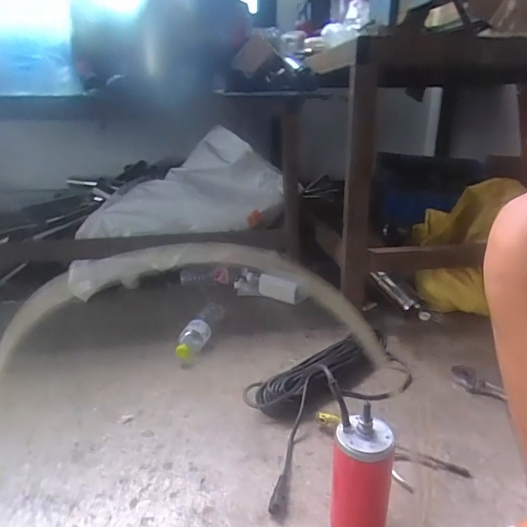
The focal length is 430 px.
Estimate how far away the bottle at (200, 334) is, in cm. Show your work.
Edge pixels: (220, 304), (178, 357)
Actual size ≈ 17.1 cm
Size in pixels = √((220 - 178)² + (357 - 304)²) = 68 px
Distance from the camera = focal length × actual size / size in pixels = 430 × 17.1 / 68 = 108.1 cm
